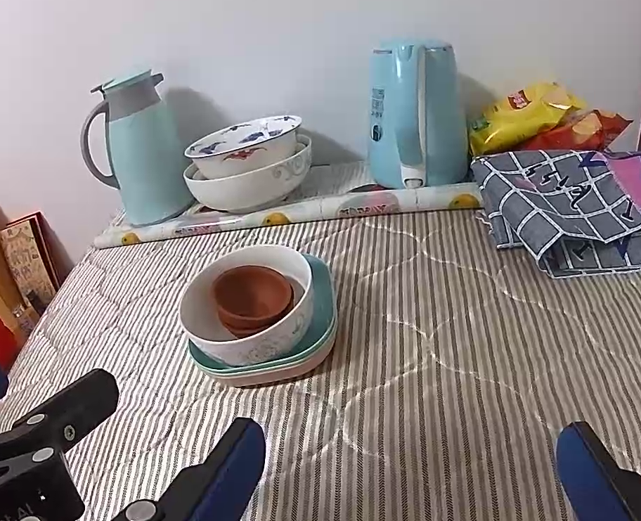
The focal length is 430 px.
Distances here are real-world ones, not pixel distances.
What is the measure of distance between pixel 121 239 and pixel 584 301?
65.0 centimetres

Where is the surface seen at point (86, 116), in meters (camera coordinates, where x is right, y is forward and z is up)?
(-0.479, 0.741, 0.292)

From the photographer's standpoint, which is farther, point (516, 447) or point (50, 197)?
point (50, 197)

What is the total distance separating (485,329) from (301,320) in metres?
0.17

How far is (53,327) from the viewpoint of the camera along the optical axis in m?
0.53

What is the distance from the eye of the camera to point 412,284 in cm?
44.7

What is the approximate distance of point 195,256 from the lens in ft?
1.91

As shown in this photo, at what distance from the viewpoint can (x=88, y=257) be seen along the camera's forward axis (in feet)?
2.19

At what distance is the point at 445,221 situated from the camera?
531 millimetres

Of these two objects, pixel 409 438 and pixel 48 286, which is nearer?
pixel 409 438

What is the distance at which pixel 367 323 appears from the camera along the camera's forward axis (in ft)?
1.36

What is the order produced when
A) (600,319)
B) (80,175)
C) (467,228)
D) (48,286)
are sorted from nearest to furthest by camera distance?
(600,319)
(467,228)
(80,175)
(48,286)

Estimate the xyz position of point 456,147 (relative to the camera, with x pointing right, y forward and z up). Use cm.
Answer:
(18.0, 56.0, 15.9)

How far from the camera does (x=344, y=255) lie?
20.15 inches

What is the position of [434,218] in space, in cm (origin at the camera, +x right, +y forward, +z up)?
(14.4, 53.9, 5.5)

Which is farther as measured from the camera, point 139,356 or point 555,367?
point 139,356

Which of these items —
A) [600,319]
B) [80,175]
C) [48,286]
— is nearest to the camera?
[600,319]

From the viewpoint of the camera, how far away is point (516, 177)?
472 mm

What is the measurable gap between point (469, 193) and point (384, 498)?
390 millimetres

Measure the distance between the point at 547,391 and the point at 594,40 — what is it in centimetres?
59.7

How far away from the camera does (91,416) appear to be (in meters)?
0.14

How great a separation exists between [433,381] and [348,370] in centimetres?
7.6

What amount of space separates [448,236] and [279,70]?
0.40 metres
